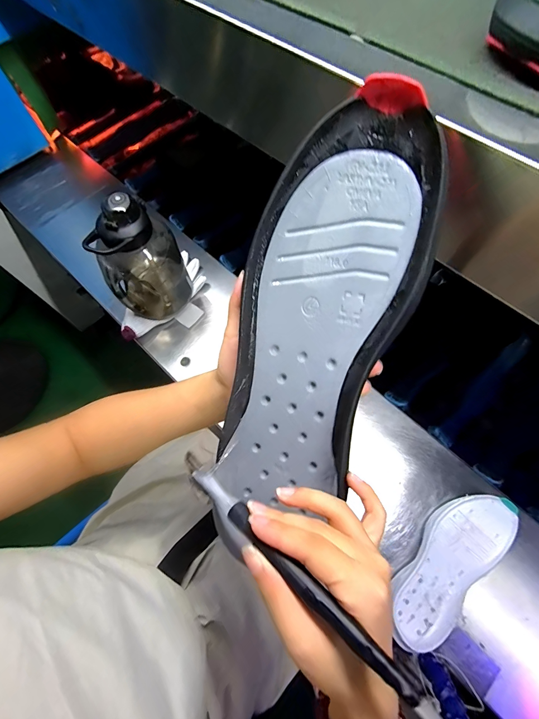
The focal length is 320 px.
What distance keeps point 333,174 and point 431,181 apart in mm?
63

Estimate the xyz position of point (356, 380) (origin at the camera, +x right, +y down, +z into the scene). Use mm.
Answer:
(64, 16, 233)

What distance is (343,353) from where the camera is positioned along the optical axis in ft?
0.796

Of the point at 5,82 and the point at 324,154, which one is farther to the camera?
the point at 5,82

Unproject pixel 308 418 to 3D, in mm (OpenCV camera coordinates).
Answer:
(31, 47, 254)

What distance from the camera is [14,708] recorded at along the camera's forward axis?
0.143m

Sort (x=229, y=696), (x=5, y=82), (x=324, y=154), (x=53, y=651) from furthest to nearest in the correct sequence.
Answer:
(x=5, y=82)
(x=229, y=696)
(x=324, y=154)
(x=53, y=651)

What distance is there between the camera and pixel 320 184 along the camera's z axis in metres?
0.226

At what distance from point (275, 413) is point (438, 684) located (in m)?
0.382

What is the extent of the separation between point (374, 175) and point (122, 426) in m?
0.298

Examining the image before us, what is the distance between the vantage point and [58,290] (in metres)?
1.066

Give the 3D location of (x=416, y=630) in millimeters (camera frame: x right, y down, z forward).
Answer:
(189, 348, 408)

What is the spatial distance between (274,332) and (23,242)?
985 millimetres

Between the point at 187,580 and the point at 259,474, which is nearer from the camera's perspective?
the point at 259,474

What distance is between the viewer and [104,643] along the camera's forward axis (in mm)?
197

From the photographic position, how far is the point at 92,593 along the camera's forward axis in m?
0.221

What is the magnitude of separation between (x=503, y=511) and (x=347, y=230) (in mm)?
461

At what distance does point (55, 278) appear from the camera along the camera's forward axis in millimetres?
1027

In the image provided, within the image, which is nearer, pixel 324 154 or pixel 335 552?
pixel 335 552

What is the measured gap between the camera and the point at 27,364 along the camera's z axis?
51.27 inches

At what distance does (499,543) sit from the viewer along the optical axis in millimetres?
439

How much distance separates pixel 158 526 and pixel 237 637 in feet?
0.476

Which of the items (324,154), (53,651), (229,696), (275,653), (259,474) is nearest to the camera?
(53,651)
